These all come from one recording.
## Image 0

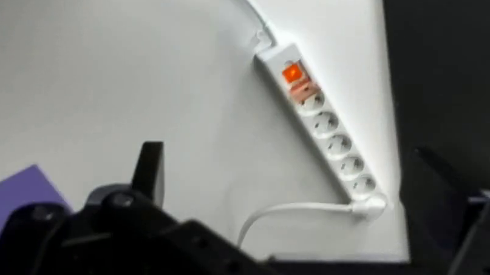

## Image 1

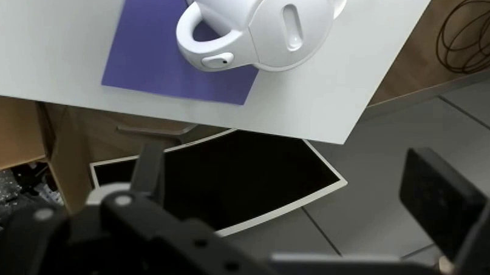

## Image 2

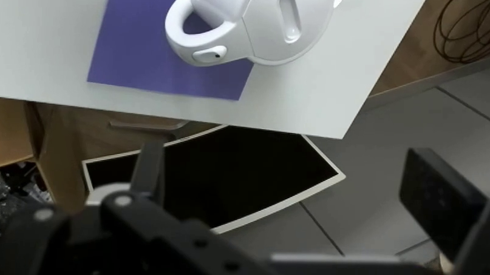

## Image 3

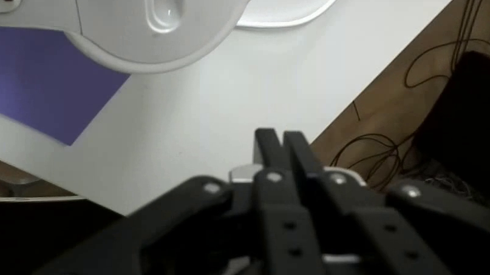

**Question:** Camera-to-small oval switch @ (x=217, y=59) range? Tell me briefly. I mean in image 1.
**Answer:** Looks like 0.503 m.

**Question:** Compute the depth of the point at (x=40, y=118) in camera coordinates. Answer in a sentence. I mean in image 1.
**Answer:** It's roughly 1.037 m from the lens.

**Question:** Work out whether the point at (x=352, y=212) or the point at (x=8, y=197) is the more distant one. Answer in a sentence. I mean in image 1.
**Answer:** It would be the point at (x=352, y=212).

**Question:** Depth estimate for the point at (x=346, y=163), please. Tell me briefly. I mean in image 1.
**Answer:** Roughly 1.748 m from the viewpoint.

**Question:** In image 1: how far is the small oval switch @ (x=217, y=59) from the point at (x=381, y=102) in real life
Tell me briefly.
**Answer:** Roughly 1.737 m.

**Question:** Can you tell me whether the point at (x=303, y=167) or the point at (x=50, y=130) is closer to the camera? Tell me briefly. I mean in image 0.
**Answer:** The point at (x=50, y=130), I think.

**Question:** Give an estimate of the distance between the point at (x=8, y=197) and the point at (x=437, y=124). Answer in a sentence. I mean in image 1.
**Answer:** My estimate is 1.657 m.

